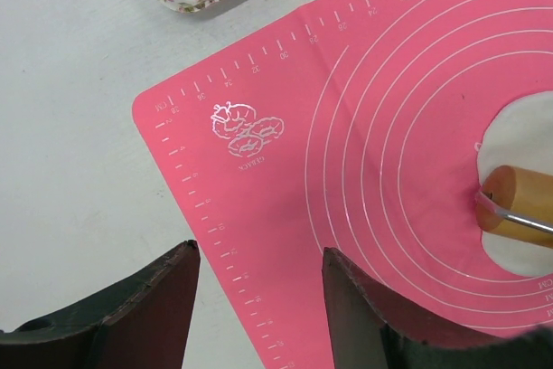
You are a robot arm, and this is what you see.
(1) Is there more horizontal room between the dough seen at (543, 132) and the left edge of the photo than between it and the right edge?
a. no
b. yes
Solution: b. yes
(2) To keep a napkin apart from the dough seen at (543, 132), which side of the photo, right or left, should it be placed on?
a. left
b. right
Solution: a. left
